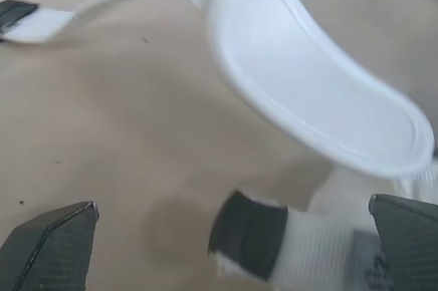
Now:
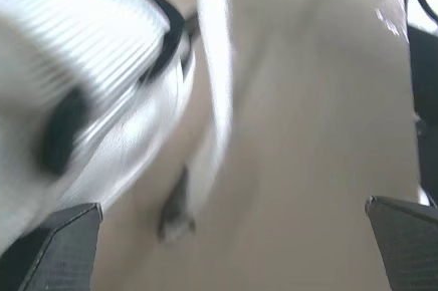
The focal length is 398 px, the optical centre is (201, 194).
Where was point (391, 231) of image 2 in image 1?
on the gripper
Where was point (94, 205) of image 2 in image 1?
on the gripper
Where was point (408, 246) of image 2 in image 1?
on the gripper
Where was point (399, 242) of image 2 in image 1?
on the gripper
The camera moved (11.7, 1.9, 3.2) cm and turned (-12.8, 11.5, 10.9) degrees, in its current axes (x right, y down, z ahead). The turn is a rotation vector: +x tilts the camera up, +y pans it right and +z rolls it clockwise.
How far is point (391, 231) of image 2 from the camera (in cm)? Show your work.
In image 1: it moves with the camera, so can't triangulate
Estimated depth ≈ 9.1 cm
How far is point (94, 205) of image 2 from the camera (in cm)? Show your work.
In image 1: it moves with the camera, so can't triangulate
Estimated depth ≈ 9.3 cm
